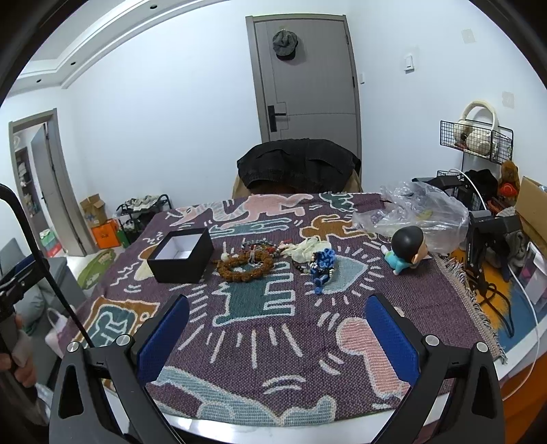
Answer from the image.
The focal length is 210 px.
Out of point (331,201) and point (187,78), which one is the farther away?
Point (187,78).

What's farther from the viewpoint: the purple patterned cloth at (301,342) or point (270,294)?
Point (270,294).

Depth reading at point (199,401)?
About 181 mm.

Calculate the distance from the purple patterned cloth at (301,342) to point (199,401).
About 156 mm.

